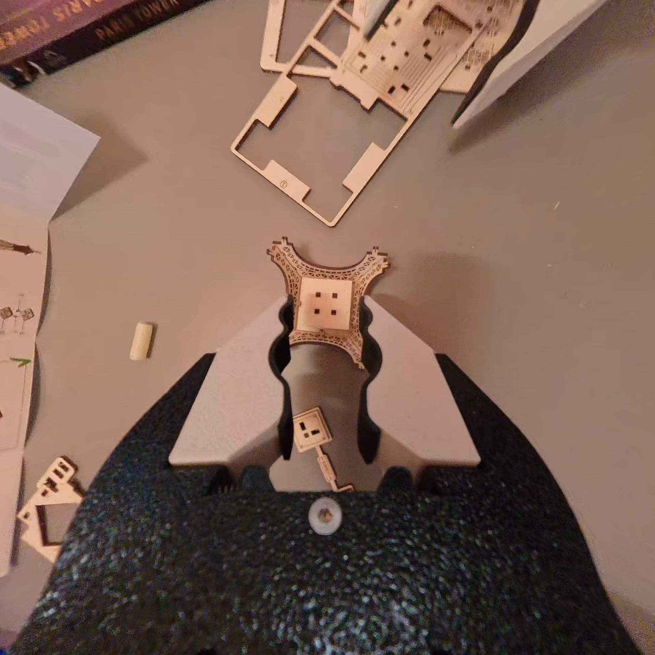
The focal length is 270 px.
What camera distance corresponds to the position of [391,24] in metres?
0.18

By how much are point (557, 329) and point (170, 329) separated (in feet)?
0.88

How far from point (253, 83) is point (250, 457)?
0.787 feet

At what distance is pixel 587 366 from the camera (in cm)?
18.2

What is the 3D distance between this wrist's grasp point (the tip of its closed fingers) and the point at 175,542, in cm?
12.1

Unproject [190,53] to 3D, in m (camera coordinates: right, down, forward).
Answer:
(-0.096, -0.193, 0.193)

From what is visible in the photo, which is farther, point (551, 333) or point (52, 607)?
point (551, 333)

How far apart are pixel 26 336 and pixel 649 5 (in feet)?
1.55

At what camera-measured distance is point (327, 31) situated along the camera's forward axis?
7.36 inches

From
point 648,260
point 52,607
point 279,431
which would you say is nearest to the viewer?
point 52,607

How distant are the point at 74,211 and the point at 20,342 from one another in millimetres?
101

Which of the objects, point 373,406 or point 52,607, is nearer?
point 52,607

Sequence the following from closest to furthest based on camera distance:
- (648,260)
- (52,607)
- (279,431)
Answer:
(52,607) → (279,431) → (648,260)

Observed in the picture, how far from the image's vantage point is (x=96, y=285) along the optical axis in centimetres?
20.0

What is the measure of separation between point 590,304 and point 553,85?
146 mm

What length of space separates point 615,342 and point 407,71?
0.23 metres

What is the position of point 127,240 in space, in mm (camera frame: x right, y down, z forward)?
(-145, -63, 199)

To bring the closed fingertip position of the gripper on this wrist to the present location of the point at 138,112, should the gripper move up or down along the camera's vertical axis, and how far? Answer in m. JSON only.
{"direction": "up", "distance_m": 0.139}

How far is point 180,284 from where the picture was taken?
0.20 m

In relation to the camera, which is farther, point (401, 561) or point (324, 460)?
point (324, 460)

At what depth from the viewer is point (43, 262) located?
0.20 m

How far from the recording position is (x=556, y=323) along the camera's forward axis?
0.18 meters

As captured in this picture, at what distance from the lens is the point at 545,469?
0.201 feet

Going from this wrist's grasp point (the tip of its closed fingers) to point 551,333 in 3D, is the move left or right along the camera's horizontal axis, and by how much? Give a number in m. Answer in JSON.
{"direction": "right", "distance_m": 0.149}

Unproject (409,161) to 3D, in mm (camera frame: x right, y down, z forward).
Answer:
(56, -113, 186)

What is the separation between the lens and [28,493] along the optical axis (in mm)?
206

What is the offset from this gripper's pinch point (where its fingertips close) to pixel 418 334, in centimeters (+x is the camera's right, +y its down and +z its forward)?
(6.3, 1.9, 3.6)
